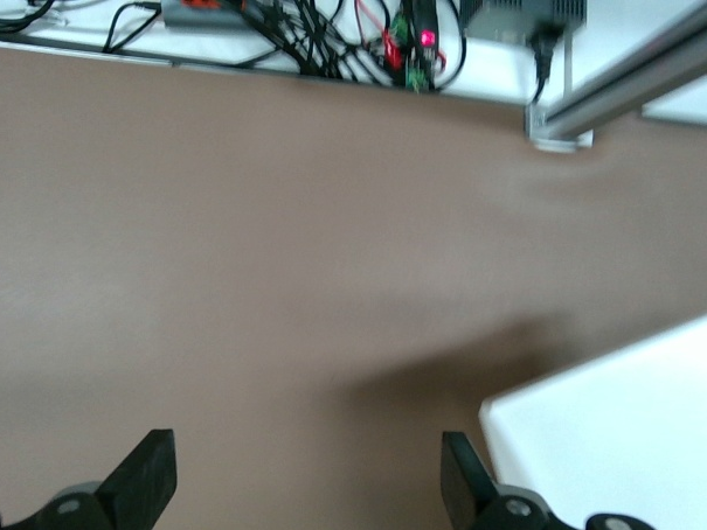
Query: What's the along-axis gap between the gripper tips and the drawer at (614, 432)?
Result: In the gripper's forward direction, the gap from the tips to the drawer at (614, 432) measures 149 millimeters.
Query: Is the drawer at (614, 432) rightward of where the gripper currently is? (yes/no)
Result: Yes.
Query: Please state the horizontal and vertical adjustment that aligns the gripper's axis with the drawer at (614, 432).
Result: The in-plane displacement from the gripper axis to the drawer at (614, 432) amounts to 206 millimeters right and 55 millimeters down.
